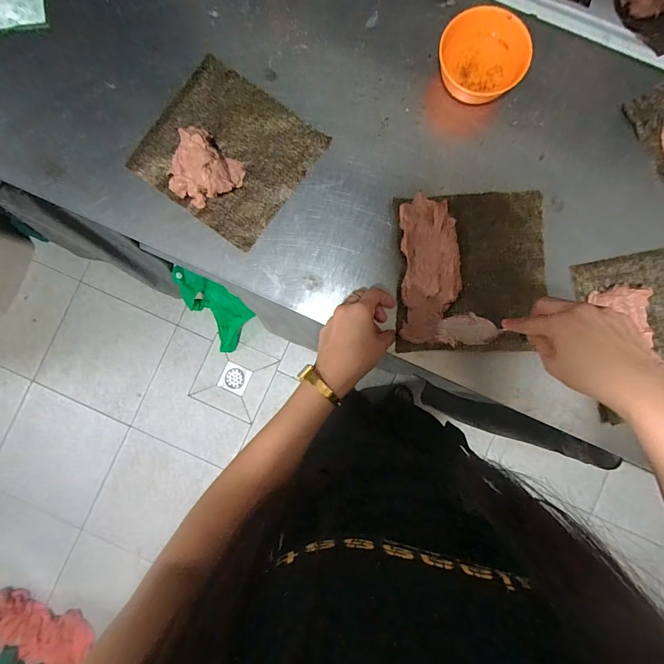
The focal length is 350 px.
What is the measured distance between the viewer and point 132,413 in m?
1.266

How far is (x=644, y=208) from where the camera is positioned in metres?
0.454

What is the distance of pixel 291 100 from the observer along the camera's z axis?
0.462 metres

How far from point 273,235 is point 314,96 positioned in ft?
0.626

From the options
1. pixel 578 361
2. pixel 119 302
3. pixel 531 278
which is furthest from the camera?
pixel 119 302

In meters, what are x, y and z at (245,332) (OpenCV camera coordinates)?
(-0.311, 0.001, 1.267)

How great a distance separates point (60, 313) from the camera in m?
1.279

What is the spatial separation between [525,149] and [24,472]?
5.886ft

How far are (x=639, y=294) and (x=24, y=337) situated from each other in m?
1.691

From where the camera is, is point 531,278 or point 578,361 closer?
point 578,361

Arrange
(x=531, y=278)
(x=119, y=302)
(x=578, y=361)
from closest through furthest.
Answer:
1. (x=578, y=361)
2. (x=531, y=278)
3. (x=119, y=302)

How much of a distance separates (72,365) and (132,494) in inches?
19.90

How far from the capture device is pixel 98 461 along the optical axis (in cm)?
128.6

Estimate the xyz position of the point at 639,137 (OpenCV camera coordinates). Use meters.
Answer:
(0.393, -0.249, 0.453)

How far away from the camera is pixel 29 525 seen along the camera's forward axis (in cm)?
127.3

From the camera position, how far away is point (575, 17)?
469mm

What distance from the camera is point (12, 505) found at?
4.221 ft

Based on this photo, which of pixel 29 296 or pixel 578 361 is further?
pixel 29 296

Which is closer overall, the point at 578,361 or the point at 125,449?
the point at 578,361

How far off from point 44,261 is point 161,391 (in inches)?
24.29

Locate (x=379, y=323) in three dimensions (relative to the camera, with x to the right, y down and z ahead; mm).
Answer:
(60, -10, 448)

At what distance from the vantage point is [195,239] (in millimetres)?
456

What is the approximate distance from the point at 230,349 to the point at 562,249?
1.064m
